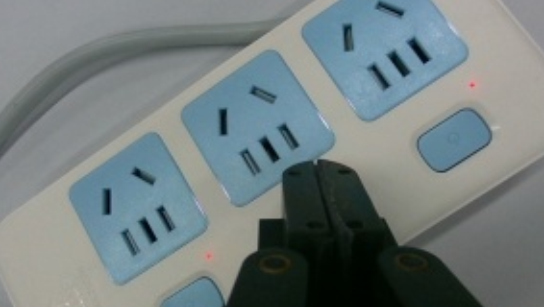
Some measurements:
Input: Can you tell how far the spot at pixel 529,18 is from the camera?
Output: Approx. 13.9 cm
Input: Estimate the distance between the camera and the spot at pixel 173,50.
Output: Approx. 16.1 cm
Input: Based on this photo, what's the distance between the spot at pixel 245,64 and the spot at pixel 481,106?
Output: Approx. 6.5 cm
Input: In this image, is the spot at pixel 118,167 over 8 cm away from the camera? (Y/N)
Output: Y
Input: How far away from the viewer does the spot at pixel 481,106 sit?
Output: Approx. 10.8 cm
Input: How far is the spot at pixel 331,217 from me, looking through this camera?
Output: Approx. 7.8 cm
Input: Can you tell if the spot at pixel 245,64 is more than 30 cm away from the camera? (Y/N)
Output: N
Input: Where along the depth axis is the spot at pixel 106,160, counting from the camera?
Output: Approx. 12.6 cm
